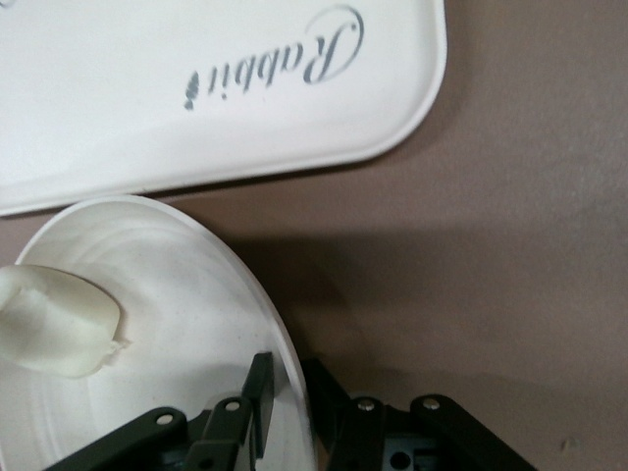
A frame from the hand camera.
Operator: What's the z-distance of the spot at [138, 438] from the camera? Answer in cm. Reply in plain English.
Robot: About 10.0 centimeters.
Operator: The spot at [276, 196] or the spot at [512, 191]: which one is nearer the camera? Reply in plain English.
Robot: Closer: the spot at [512, 191]
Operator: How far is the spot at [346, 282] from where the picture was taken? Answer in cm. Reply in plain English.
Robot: It's 15.5 centimeters away.
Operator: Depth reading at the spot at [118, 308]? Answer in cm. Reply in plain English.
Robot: Estimated at 19.0 centimeters.
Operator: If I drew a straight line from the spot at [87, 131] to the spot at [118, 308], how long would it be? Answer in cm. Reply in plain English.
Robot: About 9.3 centimeters, straight-line.
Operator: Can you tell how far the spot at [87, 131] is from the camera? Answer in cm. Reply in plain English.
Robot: The spot at [87, 131] sits about 19.6 centimeters away.
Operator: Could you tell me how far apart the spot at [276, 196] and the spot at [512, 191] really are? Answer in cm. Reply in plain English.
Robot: Around 9.2 centimeters, point to point.
